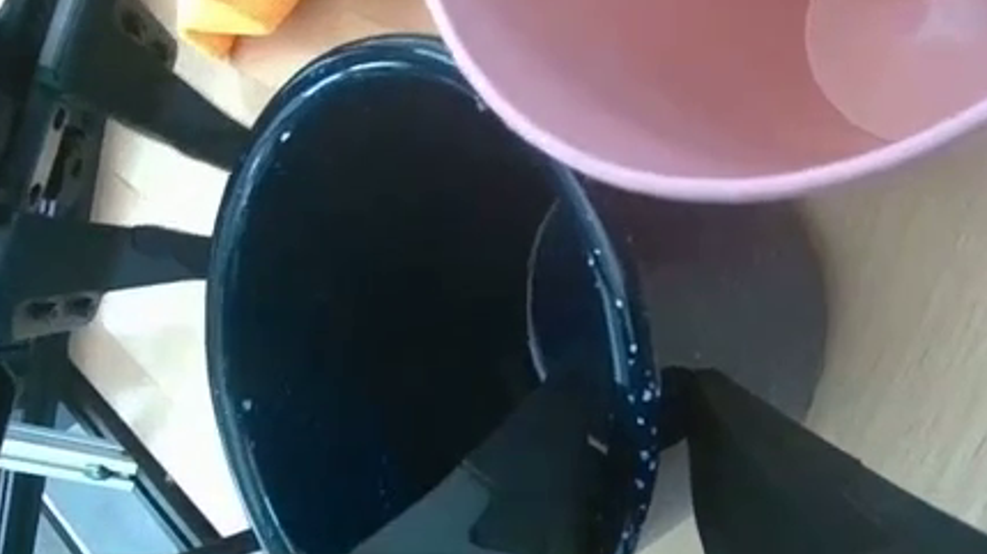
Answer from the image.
**The pink cup at (x=813, y=21) sits on which side of the fingers, left or right?**
Right.

**Could you estimate how far the pink cup at (x=813, y=21) is from the camera?**
16.9 centimeters.

